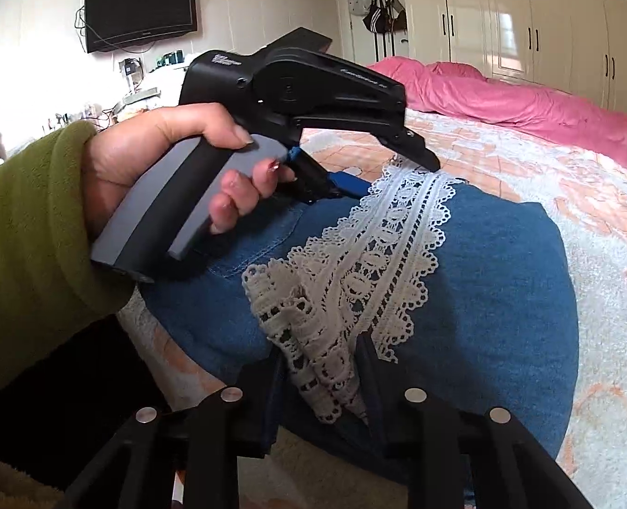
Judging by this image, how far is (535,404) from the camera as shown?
80mm

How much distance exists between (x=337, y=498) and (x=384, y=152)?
0.39 meters

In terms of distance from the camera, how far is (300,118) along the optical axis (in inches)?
6.05

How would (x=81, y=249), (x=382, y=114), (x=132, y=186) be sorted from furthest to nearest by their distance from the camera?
(x=382, y=114) > (x=132, y=186) > (x=81, y=249)

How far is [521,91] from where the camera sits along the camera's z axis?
573mm

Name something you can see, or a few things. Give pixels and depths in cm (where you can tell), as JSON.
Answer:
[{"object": "wall-mounted TV", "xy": [139, 10]}, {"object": "green sleeve", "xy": [14, 253]}, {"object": "pink duvet", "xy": [534, 99], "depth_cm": 54.1}]

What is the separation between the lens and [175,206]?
119mm

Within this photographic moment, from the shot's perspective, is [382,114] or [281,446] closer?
[281,446]

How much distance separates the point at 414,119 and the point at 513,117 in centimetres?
33.3

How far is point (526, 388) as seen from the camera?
3.39 inches

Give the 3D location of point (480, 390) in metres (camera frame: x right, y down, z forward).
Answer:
(0.068, 0.055, 0.092)

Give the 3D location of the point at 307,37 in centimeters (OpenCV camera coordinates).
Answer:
(-0.6, -16.0, 16.6)

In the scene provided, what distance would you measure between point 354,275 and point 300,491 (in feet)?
0.35

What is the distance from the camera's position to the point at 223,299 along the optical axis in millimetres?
155

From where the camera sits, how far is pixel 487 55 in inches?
67.55

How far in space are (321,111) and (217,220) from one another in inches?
3.37

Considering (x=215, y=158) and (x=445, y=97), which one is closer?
(x=215, y=158)

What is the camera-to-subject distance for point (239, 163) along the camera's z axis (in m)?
0.14
